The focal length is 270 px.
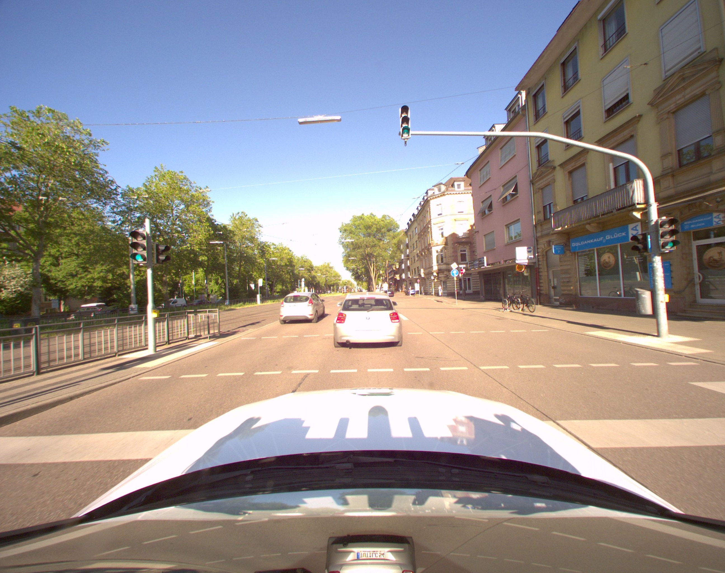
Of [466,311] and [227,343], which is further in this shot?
[466,311]

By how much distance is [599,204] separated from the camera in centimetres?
1214

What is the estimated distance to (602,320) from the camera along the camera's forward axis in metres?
10.1

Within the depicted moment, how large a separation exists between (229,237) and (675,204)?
50032mm

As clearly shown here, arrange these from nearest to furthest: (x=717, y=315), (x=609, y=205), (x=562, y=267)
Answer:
(x=717, y=315) < (x=609, y=205) < (x=562, y=267)

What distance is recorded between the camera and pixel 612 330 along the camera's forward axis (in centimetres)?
825

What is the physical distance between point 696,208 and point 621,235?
2.73 metres

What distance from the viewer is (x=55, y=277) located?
37.5 meters

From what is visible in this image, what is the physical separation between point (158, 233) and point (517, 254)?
39147 mm

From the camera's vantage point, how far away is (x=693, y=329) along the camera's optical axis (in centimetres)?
757

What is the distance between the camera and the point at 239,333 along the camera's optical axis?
979 cm

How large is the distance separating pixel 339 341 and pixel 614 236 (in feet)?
44.4

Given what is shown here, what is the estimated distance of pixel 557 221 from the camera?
1481 centimetres

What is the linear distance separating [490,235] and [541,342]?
19.4 meters

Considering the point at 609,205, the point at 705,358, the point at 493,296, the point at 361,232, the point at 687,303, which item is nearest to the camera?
the point at 705,358

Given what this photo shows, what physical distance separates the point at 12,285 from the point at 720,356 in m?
56.4

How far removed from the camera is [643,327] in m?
8.26

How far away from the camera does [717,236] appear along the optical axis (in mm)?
9121

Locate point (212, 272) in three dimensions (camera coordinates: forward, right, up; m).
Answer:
(49.68, -28.38, 2.20)

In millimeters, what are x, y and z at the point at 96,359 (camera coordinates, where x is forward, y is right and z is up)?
(6278, -6262, -1708)

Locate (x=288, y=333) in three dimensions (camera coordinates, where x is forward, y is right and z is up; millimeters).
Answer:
(9501, -2762, -1679)

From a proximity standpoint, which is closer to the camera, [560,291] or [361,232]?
[560,291]

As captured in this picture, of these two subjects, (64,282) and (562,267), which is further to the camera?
(64,282)
